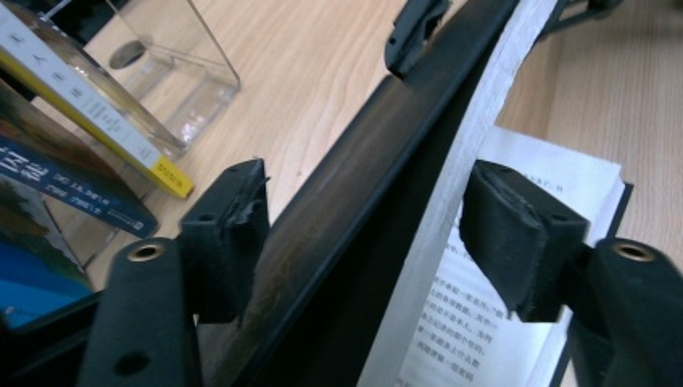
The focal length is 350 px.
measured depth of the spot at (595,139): 21.6 cm
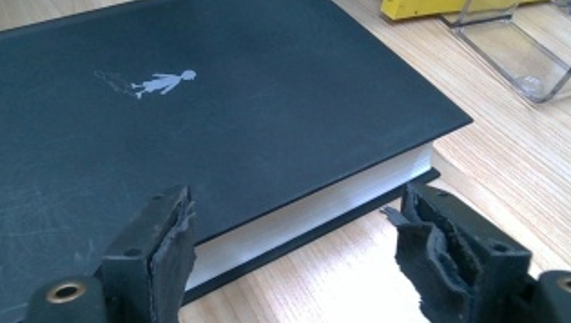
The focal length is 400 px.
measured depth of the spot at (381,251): 16.7 cm
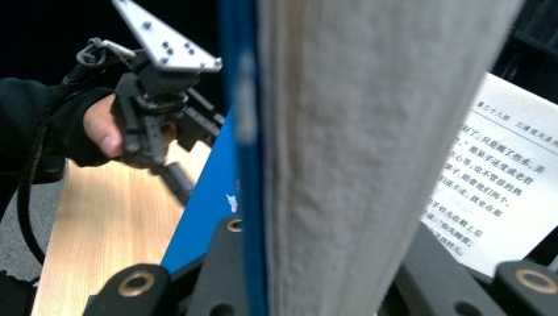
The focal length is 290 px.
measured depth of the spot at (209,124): 30.3 cm
